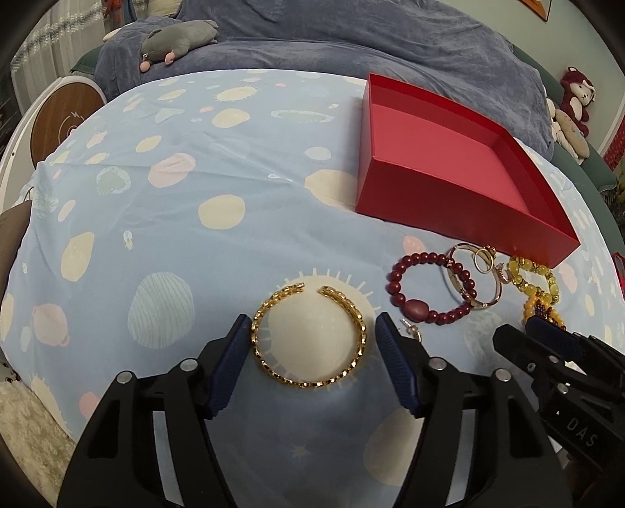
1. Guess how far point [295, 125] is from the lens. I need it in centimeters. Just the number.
24
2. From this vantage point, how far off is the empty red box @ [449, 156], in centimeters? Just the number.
24
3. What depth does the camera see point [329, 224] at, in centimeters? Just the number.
16
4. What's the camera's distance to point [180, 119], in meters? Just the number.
0.24
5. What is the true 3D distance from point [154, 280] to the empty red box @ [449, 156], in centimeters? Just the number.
32
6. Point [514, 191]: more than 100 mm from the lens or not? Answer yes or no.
yes
